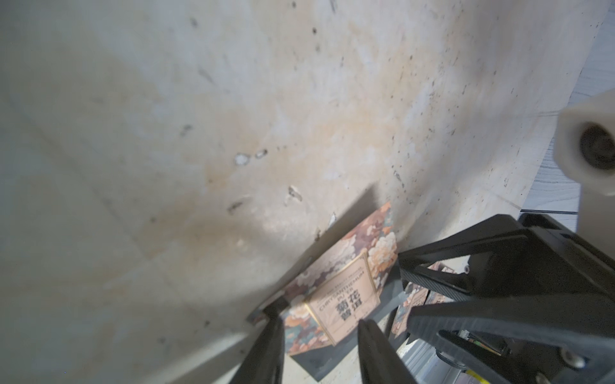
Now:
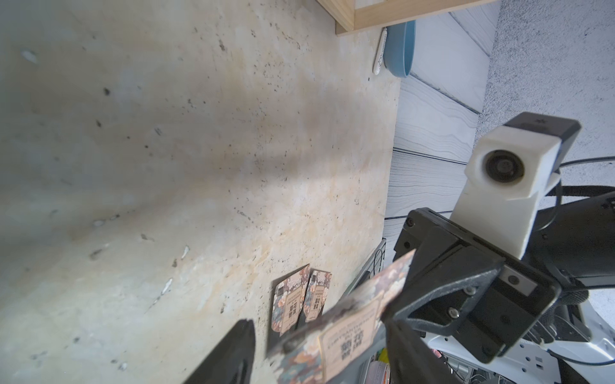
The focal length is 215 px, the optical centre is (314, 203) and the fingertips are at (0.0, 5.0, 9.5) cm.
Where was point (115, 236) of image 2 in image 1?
[259, 185]
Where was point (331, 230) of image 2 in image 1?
[472, 215]
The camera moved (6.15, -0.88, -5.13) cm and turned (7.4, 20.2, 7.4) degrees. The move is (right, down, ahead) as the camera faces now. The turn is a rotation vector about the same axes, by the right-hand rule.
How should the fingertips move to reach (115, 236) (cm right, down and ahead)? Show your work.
Match in image 1: (259, 185)
Lens distortion: small
Without the rotation = (259, 185) rotated by (-7.4, -20.2, -7.4) degrees = (166, 226)
Shift in x = 166 − 115 = 51 px
Pixels from centre = 166 − 314 = -148 px
Depth = (focal length × move right − pixels from centre × move ahead) / shift = (215 × 6.15 − (-148) × (-5.13)) / 51 = (1322.25 − 759.24) / 51 = 563.01 / 51 = 11.0 cm
Right of the camera = (x − centre x) × depth / focal length = (115 − 314) × 11.0 / 215 = -10.2 cm
Down from the camera = (y − centre y) × depth / focal length = (236 − 203) × 11.0 / 215 = 1.7 cm
From the fingertips = (right, down, depth) − fingertips = (-10.2, 1.7, 11.0) − (0.0, 5.0, 9.5) = (-10.2, -3.3, 1.5) cm
Would the fingertips close on that exact spot? no
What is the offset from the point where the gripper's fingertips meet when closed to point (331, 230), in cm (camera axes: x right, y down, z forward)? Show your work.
Match in image 1: (472, 215)
Lens distortion: small
Without the rotation = (472, 215) rotated by (-7.4, -20.2, -7.4) degrees = (379, 226)
Shift in x = 379 − 331 = 48 px
Pixels from centre = 379 − 314 = 65 px
Depth = (focal length × move right − pixels from centre × move ahead) / shift = (215 × 6.15 − 65 × (-5.13)) / 48 = (1322.25 − (-333.45)) / 48 = 1655.7 / 48 = 34.5 cm
Right of the camera ≈ 2.7 cm
Down from the camera ≈ 4.0 cm
From the fingertips = (right, down, depth) − fingertips = (2.7, 4.0, 34.5) − (0.0, 5.0, 9.5) = (2.7, -1.0, 25.0) cm
Would the fingertips close on that exact spot? no
